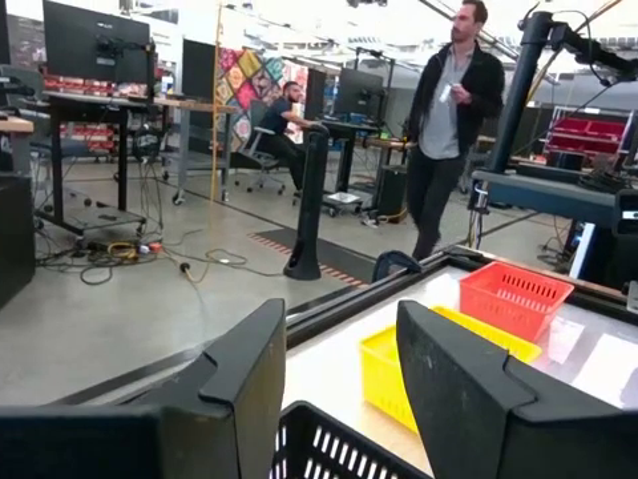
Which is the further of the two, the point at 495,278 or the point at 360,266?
the point at 360,266

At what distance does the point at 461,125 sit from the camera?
2624 mm

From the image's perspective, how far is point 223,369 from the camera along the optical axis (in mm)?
69

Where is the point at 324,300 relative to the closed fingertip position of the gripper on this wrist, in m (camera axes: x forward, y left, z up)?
(2.503, -0.028, -0.346)

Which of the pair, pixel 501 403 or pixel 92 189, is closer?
pixel 501 403

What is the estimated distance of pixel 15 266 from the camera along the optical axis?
2.132 metres

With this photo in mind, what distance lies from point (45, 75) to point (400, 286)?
3.046 m

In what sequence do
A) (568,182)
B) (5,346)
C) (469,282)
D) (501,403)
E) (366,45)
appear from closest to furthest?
(501,403)
(469,282)
(568,182)
(5,346)
(366,45)

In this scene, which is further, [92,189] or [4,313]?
[92,189]

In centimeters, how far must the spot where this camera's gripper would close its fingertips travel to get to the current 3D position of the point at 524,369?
4.8

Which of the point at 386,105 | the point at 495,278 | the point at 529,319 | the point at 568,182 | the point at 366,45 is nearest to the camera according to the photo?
the point at 529,319

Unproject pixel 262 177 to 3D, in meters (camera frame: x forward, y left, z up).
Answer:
(5.499, 0.726, 0.789)

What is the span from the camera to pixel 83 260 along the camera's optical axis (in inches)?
105.98

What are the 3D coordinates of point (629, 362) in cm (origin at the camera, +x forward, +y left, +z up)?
(52.8, -37.5, -14.9)

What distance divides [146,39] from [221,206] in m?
1.752

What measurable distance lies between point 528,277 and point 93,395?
1549 millimetres

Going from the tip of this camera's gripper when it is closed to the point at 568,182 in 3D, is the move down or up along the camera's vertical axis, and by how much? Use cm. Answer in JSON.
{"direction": "up", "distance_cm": 16.9}

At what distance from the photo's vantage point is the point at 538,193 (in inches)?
41.29

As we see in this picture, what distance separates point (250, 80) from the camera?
505.3cm

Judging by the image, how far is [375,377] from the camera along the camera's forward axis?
36.4cm

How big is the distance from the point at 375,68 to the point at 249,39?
5.190 ft

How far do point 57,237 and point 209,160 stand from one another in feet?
7.177

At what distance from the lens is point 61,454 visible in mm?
35

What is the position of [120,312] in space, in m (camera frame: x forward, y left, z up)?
(2.159, 1.018, -0.370)

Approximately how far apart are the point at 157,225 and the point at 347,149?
2262 mm

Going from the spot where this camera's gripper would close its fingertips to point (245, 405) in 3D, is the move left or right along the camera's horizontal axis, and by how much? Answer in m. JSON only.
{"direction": "left", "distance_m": 0.017}

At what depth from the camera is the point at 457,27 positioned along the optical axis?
251.4 cm
